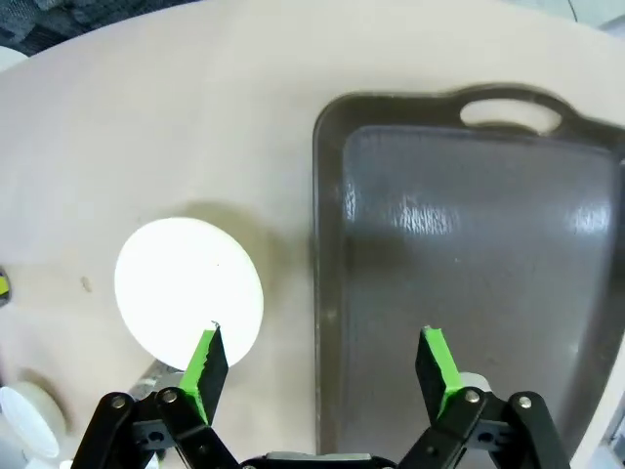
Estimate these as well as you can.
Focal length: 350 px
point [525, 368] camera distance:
269 millimeters.
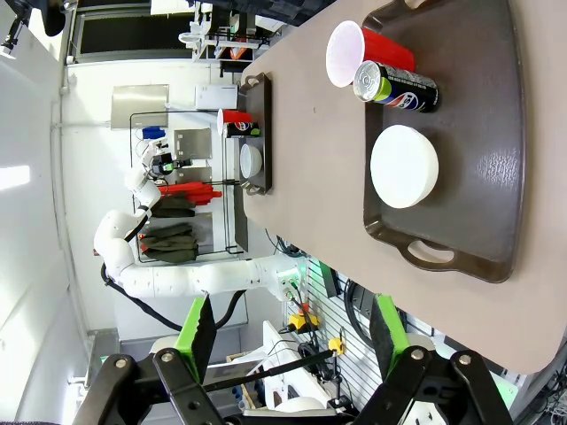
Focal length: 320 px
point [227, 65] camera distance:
3477 millimeters.
